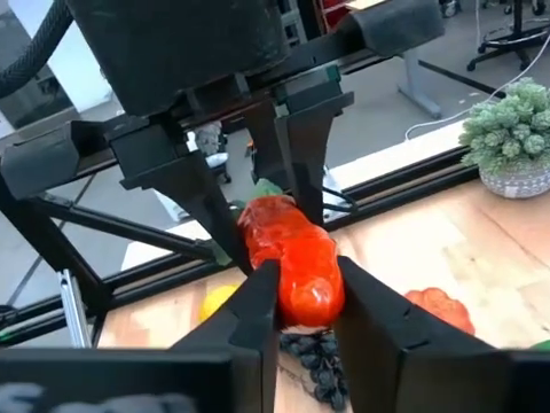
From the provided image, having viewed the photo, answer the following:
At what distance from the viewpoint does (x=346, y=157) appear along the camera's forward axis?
2432 millimetres

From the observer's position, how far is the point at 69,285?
21.72 inches

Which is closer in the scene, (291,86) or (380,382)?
(380,382)

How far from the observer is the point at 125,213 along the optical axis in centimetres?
278.8

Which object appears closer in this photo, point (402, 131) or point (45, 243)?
point (45, 243)

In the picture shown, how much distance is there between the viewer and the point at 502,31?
114.69 inches

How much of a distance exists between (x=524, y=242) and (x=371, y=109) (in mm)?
2608

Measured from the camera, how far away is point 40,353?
3.4cm

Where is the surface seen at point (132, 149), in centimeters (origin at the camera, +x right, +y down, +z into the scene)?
(-5.9, -2.4, 15.2)

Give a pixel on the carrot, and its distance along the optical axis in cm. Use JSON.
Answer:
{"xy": [289, 266], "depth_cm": 9.4}

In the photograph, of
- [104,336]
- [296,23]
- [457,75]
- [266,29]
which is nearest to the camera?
[266,29]

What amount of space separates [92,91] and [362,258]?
216.36 inches

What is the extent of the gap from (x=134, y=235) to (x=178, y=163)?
1.418 feet

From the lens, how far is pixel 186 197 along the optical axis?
0.163 metres

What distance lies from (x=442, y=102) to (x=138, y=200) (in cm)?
237.9

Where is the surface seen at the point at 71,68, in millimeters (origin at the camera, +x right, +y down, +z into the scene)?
(-2720, -1845, 4855)

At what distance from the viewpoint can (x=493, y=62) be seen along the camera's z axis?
9.338ft

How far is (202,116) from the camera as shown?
156mm
